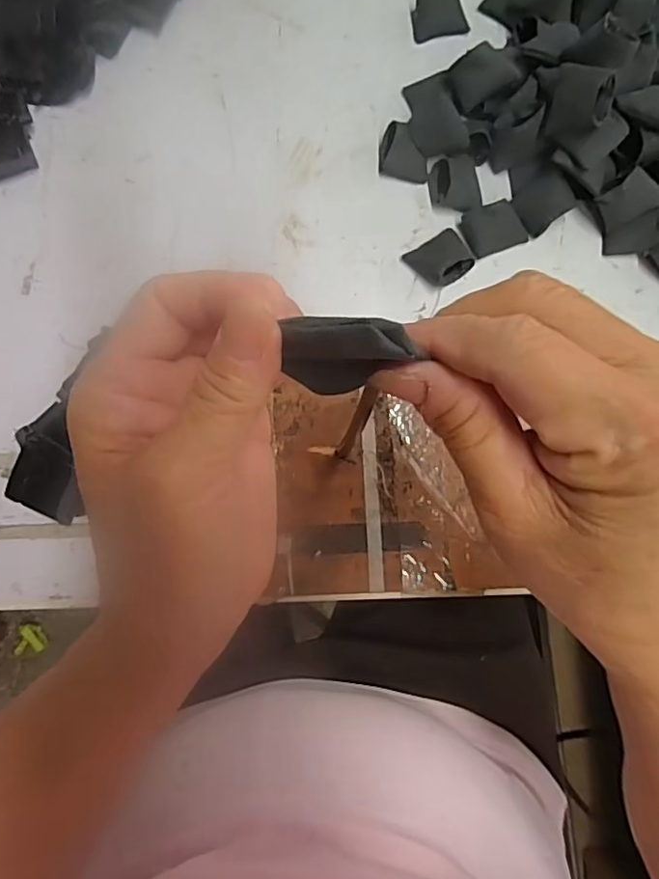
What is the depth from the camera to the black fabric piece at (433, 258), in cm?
39.6
